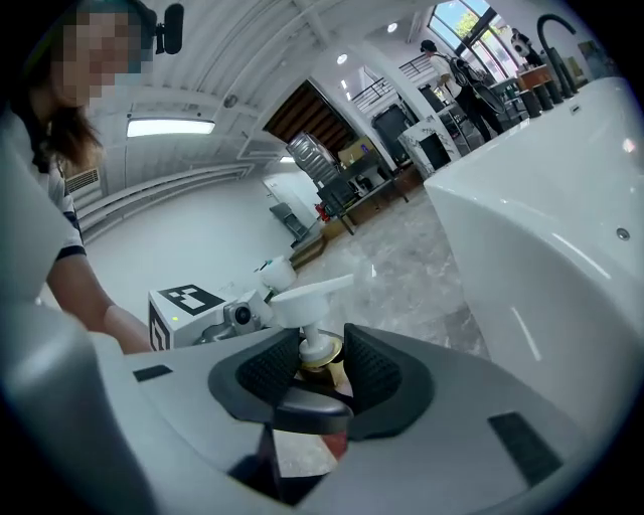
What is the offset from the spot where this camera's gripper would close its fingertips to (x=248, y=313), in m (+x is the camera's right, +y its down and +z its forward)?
(-0.069, 0.009, 0.033)

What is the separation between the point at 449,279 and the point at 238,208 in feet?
11.215

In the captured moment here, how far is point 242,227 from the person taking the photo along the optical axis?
2745mm

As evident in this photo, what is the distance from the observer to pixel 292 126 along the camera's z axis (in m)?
2.729

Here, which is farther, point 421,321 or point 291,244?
point 291,244

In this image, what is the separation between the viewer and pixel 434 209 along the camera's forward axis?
1250mm

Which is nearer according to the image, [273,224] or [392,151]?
[392,151]

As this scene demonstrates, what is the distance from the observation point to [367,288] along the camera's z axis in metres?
1.084

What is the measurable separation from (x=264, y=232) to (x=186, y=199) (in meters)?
1.622

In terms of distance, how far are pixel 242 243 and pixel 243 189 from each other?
1.465 m

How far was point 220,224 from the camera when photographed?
2.402 meters

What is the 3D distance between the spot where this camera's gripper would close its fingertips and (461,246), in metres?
0.426

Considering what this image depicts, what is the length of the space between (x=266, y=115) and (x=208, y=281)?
2.945 m

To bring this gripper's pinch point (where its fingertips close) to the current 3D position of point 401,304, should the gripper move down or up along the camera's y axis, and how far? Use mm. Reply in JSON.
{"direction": "down", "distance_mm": 237}

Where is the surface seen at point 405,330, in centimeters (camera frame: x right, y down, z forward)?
(39.0, 37.4, 62.6)

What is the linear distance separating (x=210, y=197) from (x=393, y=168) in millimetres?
3313

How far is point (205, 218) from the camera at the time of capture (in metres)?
2.199

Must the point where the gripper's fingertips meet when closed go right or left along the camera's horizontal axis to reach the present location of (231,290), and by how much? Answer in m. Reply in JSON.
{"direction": "left", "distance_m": 1.288}

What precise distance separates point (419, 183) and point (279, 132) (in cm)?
295.6

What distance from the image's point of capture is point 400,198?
2.133m

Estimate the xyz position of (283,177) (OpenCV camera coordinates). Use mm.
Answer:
(-1337, -2513, 4759)

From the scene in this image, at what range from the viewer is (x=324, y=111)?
2.589 metres

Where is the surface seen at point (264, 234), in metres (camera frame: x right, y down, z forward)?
(-1.252, -0.363, 3.114)

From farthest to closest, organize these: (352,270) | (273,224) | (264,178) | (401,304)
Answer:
(264,178), (273,224), (352,270), (401,304)

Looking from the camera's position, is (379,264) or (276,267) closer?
(379,264)

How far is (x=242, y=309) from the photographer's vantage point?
0.444ft

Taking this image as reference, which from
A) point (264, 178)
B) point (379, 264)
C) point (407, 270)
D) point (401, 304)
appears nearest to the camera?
point (401, 304)
